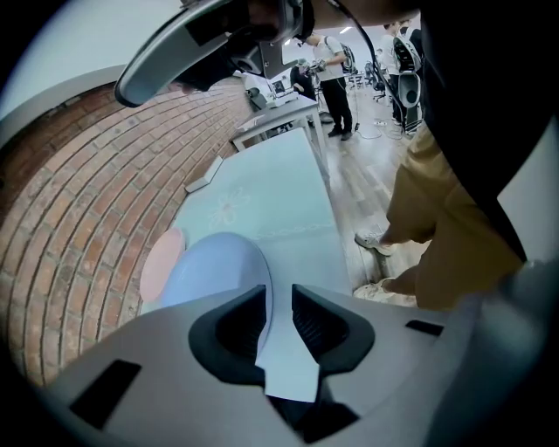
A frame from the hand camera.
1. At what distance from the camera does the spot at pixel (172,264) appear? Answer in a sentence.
The camera is 0.339 metres from the spot at pixel (172,264).
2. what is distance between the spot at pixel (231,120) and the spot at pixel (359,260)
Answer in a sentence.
They're about 1.805 metres apart.
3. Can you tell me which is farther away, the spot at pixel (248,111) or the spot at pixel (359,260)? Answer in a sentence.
I'd go with the spot at pixel (248,111).
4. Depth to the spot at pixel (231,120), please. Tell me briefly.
Approximately 1.188 metres.
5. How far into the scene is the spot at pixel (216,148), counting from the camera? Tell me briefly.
Maybe 0.902 metres.
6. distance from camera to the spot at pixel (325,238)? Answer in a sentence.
It's 0.219 metres away.
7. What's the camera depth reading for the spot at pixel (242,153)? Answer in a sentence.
I'd estimate 0.646 metres.
